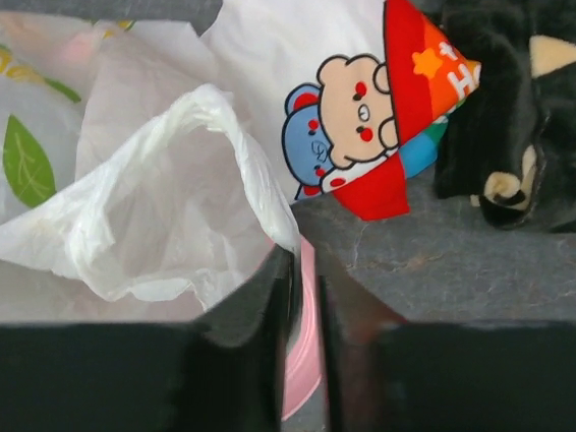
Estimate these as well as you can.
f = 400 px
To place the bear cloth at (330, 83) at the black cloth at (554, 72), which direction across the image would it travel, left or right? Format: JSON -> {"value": "right"}
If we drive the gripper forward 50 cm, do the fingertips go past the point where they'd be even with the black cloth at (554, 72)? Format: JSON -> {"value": true}
